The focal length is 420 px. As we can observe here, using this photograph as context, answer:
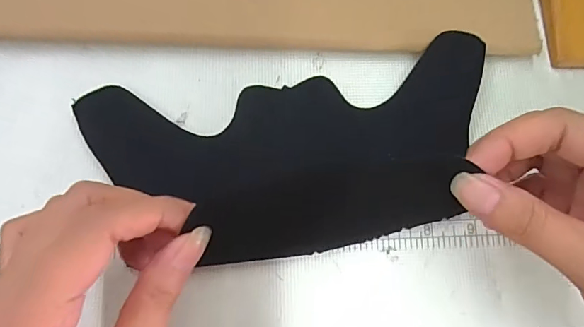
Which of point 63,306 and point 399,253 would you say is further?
point 399,253

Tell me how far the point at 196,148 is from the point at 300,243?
78mm

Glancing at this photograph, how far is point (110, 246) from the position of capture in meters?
0.15

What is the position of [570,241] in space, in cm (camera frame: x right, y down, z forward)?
(10.0, 2.8, 15.1)

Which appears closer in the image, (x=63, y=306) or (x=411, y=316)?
(x=63, y=306)

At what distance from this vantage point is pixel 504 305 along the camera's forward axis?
233 mm

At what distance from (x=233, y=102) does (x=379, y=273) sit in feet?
0.41

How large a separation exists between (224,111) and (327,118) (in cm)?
5.9

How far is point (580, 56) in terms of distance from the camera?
257 mm

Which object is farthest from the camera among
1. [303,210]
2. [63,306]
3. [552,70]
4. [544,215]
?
[552,70]

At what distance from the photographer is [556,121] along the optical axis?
0.16 metres

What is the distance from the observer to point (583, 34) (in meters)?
0.26

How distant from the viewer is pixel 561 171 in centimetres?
19.8

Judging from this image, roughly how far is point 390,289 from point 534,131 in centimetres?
11.4

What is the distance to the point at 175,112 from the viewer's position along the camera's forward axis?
244mm

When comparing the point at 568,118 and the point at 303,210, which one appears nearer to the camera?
the point at 568,118

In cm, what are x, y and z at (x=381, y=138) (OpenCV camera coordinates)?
(5.1, -1.5, 23.9)

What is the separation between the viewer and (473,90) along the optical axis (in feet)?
0.80

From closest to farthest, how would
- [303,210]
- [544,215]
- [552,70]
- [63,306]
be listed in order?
[63,306], [544,215], [303,210], [552,70]

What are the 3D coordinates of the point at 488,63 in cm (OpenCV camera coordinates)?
(12.1, -6.2, 25.8)

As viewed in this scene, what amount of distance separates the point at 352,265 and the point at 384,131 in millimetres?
77

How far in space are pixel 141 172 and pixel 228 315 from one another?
0.09 meters

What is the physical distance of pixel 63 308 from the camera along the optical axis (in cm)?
13.9
